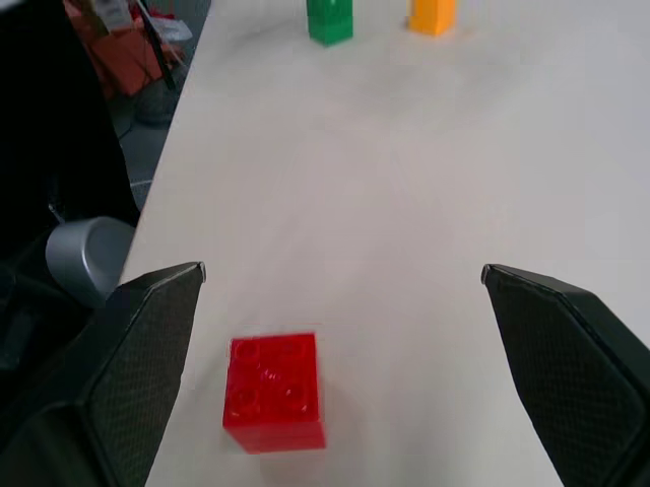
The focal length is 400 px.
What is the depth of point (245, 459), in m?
0.145
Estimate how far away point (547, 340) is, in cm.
7.4
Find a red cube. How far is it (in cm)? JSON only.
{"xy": [271, 410], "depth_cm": 12.1}
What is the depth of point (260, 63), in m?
0.360
